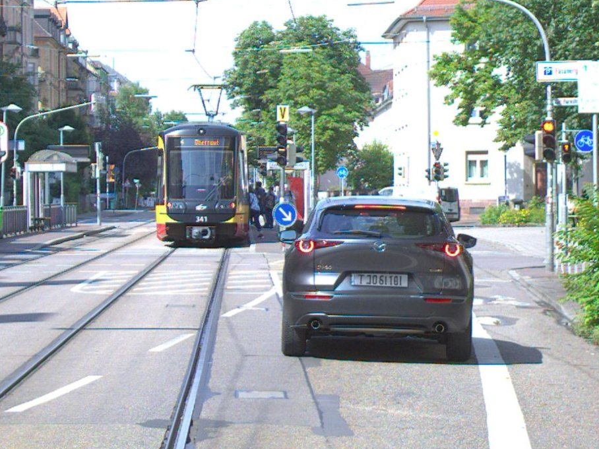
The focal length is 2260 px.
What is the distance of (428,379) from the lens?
63.6ft

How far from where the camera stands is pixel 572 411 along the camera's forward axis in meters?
17.0

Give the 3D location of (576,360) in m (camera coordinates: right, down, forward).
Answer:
(2.74, 1.34, 22.36)

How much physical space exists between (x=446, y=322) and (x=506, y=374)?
0.76 metres

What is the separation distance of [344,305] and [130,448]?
6958 millimetres

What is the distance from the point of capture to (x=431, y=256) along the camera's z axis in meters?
20.5

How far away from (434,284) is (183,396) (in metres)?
4.08

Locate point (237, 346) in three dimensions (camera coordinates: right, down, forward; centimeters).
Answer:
(-63, 122, 2276)

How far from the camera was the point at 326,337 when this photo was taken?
831 inches

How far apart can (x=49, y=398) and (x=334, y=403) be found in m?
2.15

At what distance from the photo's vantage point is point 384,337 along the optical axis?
21.7 meters

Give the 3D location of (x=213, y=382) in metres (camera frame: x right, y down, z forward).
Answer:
(-0.72, 1.31, 18.85)

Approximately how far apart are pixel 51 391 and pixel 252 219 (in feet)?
147

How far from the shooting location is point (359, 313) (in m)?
20.4

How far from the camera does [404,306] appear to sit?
20.4 meters

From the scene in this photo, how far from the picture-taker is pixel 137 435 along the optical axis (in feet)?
47.2

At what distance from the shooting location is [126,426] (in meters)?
15.0

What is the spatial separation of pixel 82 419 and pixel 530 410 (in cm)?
350
